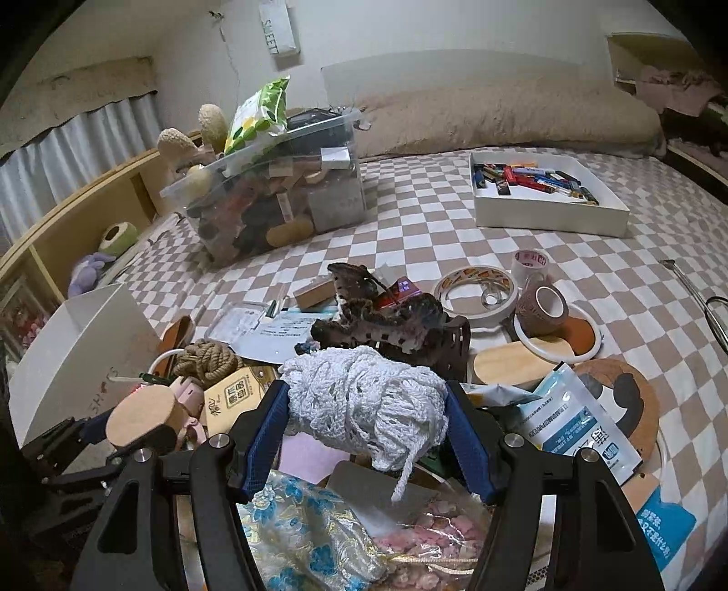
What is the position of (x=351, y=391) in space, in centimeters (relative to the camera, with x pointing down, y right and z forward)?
(2.9, -0.6, 10.1)

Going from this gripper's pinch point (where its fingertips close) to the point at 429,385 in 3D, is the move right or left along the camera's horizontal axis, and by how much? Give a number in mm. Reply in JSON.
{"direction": "right", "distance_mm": 22}

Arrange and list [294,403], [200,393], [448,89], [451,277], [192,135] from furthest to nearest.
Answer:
[192,135], [448,89], [451,277], [200,393], [294,403]

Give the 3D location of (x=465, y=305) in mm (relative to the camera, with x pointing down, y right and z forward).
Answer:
(-8, 101, 274)

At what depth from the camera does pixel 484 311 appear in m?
0.263

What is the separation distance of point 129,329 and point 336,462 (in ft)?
1.015

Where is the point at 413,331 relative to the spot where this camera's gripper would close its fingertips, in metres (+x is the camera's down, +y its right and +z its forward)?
(-0.025, 0.028, 0.044)

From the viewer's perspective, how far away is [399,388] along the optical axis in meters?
0.097

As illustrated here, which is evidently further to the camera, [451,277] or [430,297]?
[451,277]

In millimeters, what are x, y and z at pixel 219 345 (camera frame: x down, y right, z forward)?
(30, -134, 231)

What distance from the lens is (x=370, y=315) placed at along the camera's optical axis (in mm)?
158

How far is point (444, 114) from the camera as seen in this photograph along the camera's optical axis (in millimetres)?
699

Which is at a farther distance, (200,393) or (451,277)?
(451,277)

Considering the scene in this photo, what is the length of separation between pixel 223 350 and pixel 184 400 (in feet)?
0.210

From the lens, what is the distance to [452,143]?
729 mm

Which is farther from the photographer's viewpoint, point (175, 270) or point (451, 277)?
point (175, 270)

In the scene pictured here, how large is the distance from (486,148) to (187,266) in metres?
0.905

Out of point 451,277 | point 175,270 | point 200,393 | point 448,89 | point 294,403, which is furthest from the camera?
point 448,89

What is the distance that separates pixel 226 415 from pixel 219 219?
15.49 inches

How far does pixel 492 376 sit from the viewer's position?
0.179m

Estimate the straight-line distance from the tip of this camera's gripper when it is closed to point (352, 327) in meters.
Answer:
0.047

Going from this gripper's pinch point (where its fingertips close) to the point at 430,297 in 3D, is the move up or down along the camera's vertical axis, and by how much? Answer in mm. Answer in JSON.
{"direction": "up", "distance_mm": 46}

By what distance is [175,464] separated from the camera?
62mm

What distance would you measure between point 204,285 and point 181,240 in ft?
1.096

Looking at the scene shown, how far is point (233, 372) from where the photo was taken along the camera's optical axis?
0.736ft

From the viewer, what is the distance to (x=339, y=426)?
0.320 feet

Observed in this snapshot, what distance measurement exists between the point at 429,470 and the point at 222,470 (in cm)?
13.8
